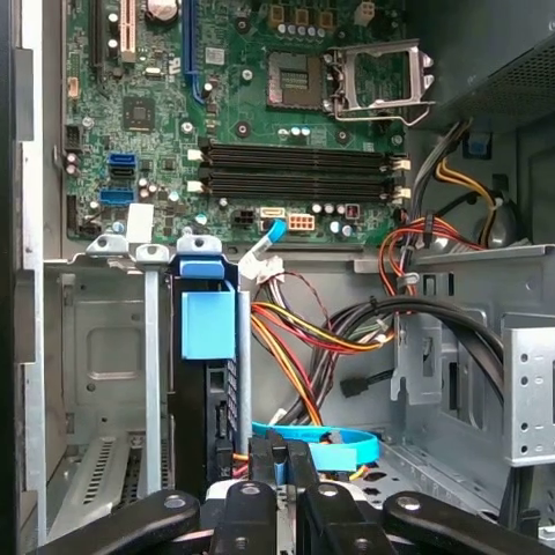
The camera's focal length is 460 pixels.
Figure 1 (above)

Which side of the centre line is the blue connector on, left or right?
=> left
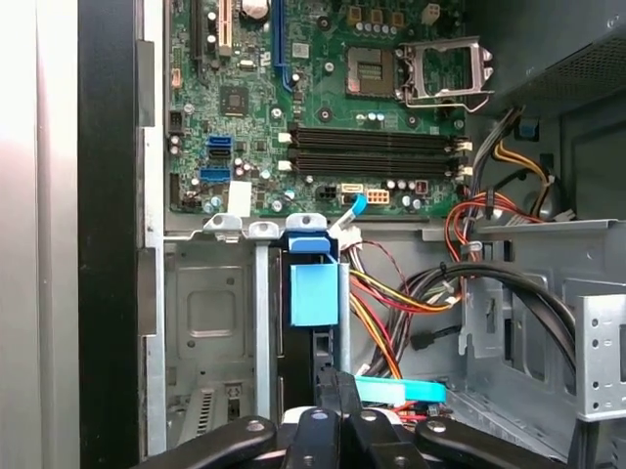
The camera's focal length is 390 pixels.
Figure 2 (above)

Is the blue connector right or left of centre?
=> left
